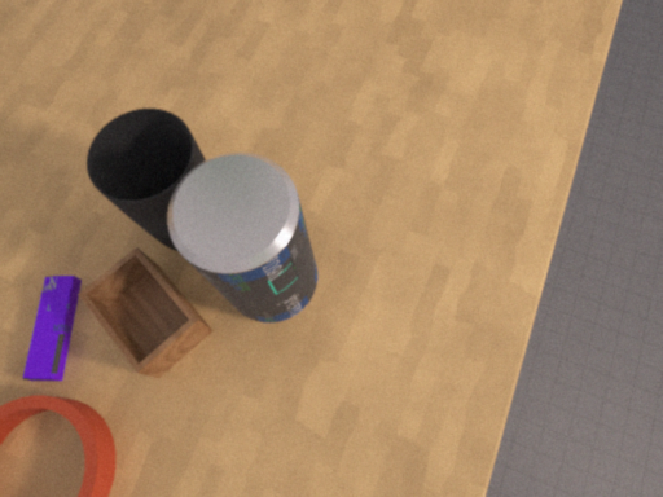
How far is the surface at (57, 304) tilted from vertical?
about 90 deg
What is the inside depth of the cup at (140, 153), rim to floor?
about 8.6 cm
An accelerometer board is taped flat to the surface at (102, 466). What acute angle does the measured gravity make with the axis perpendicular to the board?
about 88 deg
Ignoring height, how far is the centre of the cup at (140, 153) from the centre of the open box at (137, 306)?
about 8.1 cm
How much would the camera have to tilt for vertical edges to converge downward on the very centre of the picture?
about 21 deg
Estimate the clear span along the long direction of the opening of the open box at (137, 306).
about 6.1 cm
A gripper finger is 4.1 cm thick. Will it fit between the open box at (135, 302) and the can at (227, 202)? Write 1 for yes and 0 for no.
0
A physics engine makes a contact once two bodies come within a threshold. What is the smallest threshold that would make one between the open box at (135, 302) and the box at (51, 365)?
about 2.0 cm
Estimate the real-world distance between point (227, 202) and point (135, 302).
about 15.3 cm
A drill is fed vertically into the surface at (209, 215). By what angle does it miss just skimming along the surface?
about 90 deg
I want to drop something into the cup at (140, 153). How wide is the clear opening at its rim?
about 6.3 cm
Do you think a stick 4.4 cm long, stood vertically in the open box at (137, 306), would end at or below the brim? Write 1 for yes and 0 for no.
0
